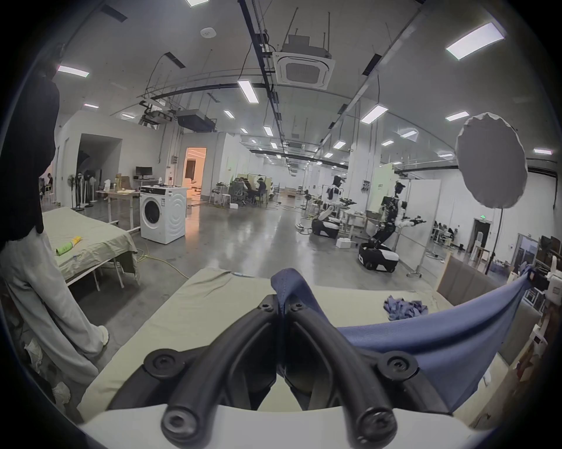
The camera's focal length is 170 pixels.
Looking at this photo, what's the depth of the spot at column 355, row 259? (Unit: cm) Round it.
about 294 centimetres
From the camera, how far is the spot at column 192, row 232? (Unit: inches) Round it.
about 115 inches
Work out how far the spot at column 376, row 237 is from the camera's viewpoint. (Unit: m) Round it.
about 2.62 metres
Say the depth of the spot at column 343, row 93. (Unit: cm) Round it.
about 478 centimetres
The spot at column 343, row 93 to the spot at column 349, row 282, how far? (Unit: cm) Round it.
about 663 centimetres
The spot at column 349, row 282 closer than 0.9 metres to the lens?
no
